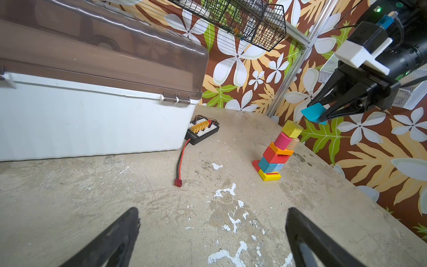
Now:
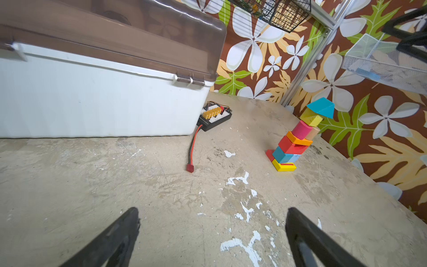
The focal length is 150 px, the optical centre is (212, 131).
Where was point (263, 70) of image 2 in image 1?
[248, 84]
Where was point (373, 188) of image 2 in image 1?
[354, 191]
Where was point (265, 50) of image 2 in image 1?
[249, 66]
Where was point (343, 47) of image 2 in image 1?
[319, 62]
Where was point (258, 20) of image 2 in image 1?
[240, 40]
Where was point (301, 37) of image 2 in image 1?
[281, 53]
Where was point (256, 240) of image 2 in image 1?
[242, 250]
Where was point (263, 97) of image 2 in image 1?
[250, 109]
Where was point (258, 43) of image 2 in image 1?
[242, 60]
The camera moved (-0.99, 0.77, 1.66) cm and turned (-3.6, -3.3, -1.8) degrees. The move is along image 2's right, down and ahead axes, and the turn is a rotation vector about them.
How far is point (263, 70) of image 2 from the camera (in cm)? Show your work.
Match in image 1: (248, 84)
Lens distortion: small
Without the rotation = (248, 84) rotated by (3.6, 3.3, 1.8) degrees = (260, 74)
Parallax in y = 74 - 70 = 4 px, too small to triangulate
Estimated depth ~ 71.1 cm
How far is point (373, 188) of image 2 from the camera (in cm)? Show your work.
Match in image 1: (354, 191)
Lens distortion: small
Without the rotation = (354, 191) rotated by (3.6, 3.3, 1.8) degrees = (366, 188)
Parallax in x = 366 - 373 = -7 px, too small to triangulate
Estimated depth ~ 48.7 cm
